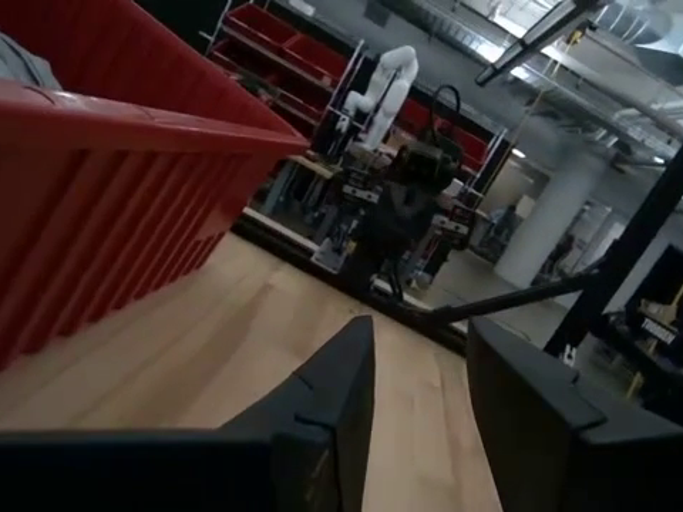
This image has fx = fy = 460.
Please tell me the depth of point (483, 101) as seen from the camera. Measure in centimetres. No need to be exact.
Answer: ~539 centimetres
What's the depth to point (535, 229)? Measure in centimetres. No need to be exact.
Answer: ~532 centimetres
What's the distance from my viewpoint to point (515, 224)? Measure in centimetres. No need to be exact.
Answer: ~536 centimetres
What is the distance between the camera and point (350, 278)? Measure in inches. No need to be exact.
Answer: ~30 inches
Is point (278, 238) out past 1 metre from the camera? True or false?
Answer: false
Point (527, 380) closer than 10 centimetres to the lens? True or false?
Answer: true
